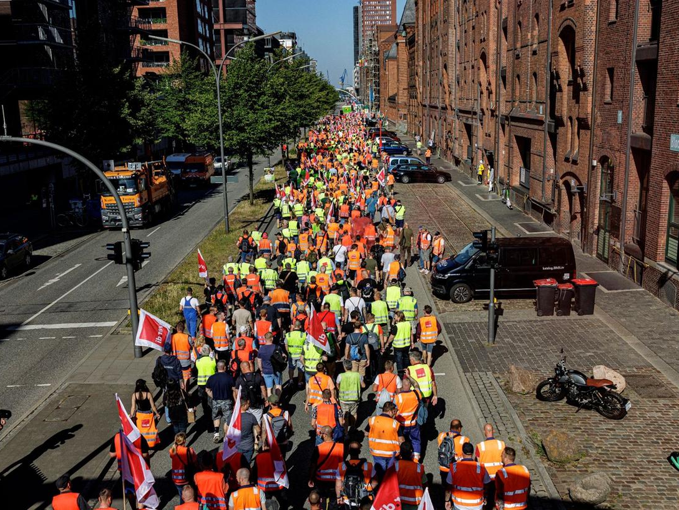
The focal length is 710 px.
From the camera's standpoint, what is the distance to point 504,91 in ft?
143

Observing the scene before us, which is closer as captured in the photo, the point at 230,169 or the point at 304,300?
the point at 304,300

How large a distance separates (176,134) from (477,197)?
24.8 metres

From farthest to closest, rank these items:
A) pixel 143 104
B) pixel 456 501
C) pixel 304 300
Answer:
pixel 143 104, pixel 304 300, pixel 456 501

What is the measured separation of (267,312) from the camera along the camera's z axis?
15736mm

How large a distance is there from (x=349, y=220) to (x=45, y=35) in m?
32.7

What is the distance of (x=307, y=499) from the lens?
10.9 meters

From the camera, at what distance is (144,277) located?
2661 cm

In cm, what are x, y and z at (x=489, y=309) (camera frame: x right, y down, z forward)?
(375, 136, 1786)

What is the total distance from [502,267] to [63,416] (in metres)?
13.2

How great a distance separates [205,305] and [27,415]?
6251 mm

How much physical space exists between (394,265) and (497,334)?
3404 millimetres

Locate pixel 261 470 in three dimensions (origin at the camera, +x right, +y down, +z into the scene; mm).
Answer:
(-1060, 2931, 9663)

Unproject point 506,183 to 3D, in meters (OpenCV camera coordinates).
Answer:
(9.89, -4.24, 42.40)

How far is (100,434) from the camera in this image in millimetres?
13462

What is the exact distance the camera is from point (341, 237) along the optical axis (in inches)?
885

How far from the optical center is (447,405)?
14524mm

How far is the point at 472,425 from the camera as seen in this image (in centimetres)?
1354

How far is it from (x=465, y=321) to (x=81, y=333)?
11011 mm

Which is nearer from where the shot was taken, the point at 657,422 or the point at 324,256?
the point at 657,422

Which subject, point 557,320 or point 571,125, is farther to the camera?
point 571,125

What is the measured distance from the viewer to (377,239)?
24.8m

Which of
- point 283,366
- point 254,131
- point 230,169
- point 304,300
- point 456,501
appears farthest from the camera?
point 230,169
